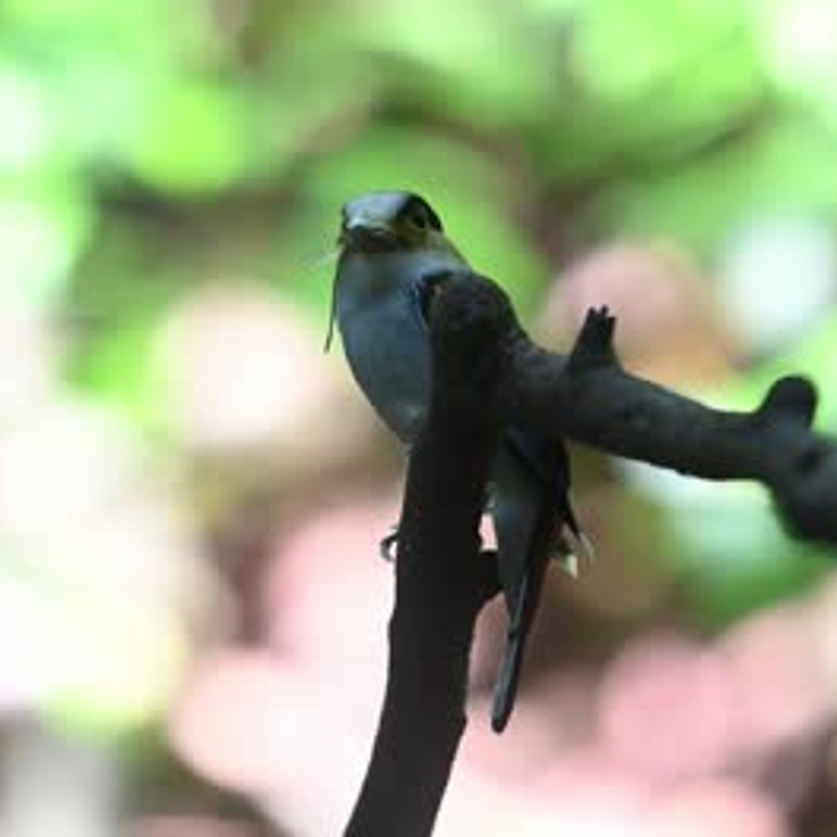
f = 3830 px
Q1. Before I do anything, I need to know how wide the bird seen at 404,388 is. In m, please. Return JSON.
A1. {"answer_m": 0.048}

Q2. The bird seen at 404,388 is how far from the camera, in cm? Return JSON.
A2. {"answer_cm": 110.3}

